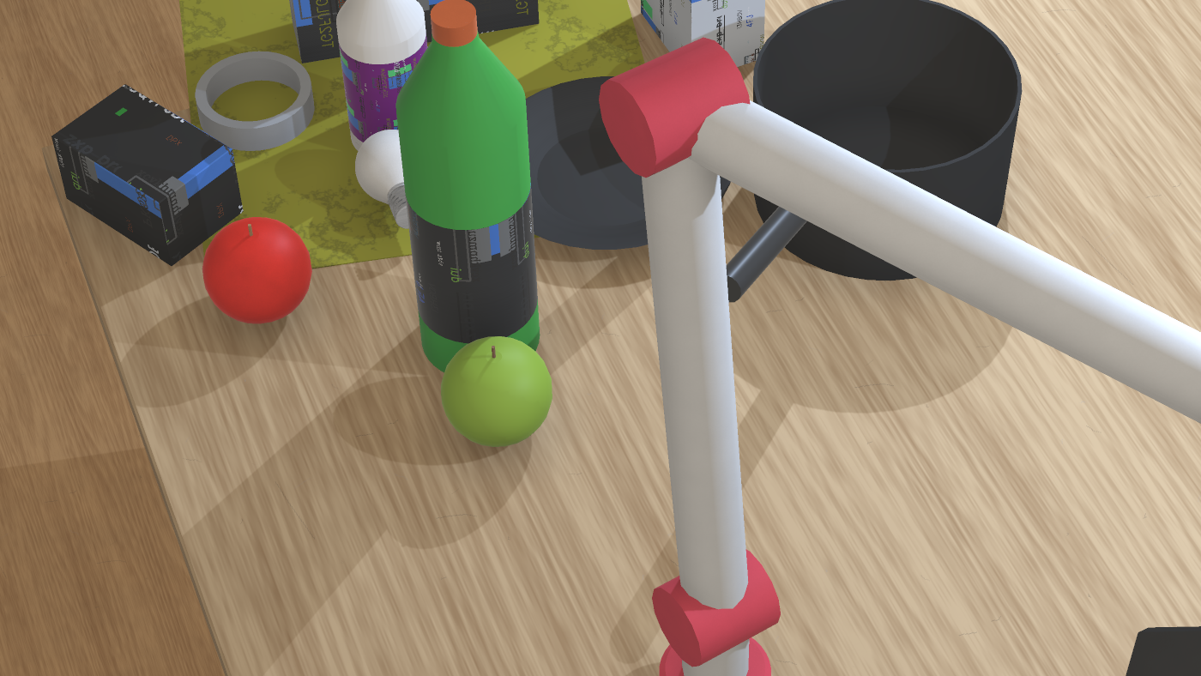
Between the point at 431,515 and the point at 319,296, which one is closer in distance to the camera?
the point at 431,515

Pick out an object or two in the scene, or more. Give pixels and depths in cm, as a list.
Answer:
- pot (887, 115): 207.3 cm
- box (148, 174): 195.2 cm

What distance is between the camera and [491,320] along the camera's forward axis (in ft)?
6.072

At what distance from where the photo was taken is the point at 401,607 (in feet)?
5.762

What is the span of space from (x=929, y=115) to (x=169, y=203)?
60.5cm

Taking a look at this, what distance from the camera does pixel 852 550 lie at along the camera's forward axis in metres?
1.781

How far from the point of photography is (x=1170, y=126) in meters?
2.062

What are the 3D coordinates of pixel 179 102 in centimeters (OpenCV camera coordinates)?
(-51.9, -29.0, 319.7)

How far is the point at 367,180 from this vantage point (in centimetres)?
199.0

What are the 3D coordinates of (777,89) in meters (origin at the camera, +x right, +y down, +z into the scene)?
(0.138, -0.193, 2.016)

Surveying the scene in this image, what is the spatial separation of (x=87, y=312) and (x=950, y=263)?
1.782 m

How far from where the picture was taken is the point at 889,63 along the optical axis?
2.048 metres

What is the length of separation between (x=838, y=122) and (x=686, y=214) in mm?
703

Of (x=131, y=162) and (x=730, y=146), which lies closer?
(x=730, y=146)

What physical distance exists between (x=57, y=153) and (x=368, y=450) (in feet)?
1.202

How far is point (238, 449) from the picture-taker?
185.6 centimetres

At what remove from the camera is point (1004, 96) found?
197.8cm
